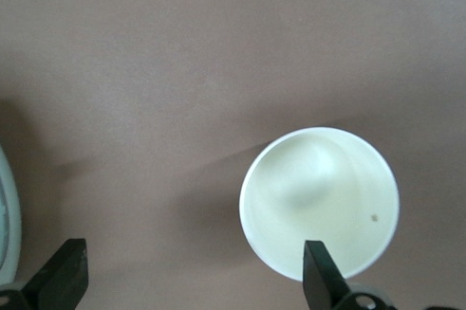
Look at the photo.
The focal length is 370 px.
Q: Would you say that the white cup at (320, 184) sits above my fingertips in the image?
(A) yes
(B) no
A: (A)
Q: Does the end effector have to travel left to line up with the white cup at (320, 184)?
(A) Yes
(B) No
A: (B)
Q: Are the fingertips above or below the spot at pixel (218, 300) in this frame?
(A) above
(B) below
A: (A)
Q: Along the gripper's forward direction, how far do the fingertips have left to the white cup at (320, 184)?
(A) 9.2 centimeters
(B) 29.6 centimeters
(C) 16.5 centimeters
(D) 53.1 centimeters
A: (A)
